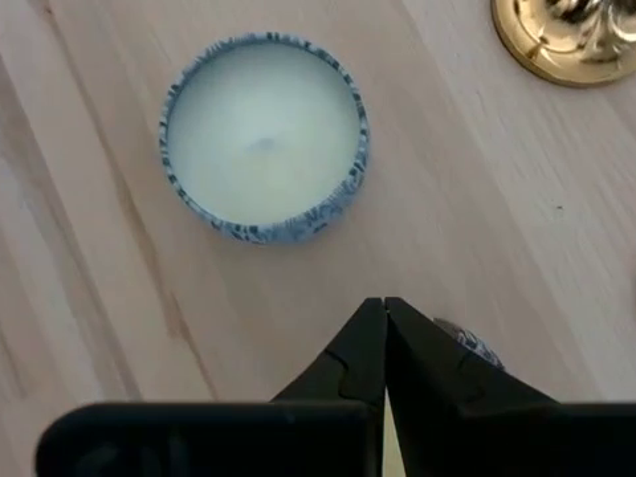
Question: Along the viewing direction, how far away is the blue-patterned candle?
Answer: 127 millimeters

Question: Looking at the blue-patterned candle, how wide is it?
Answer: 61 millimeters

